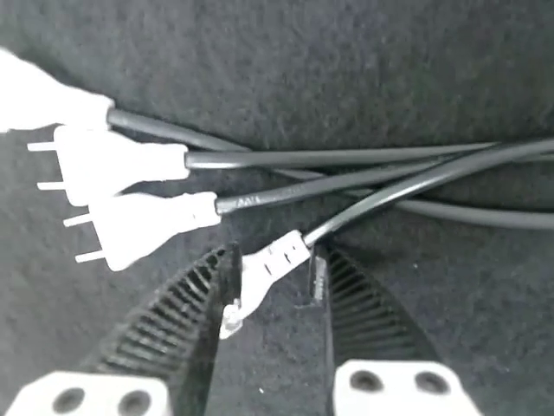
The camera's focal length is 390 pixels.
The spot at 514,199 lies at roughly 0.099 m from the camera.
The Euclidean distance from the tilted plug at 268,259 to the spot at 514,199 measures 0.067 m.
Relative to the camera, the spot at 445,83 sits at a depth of 0.095 m.
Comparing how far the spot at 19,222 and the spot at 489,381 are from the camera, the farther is the spot at 19,222.
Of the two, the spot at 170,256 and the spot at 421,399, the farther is the spot at 170,256.
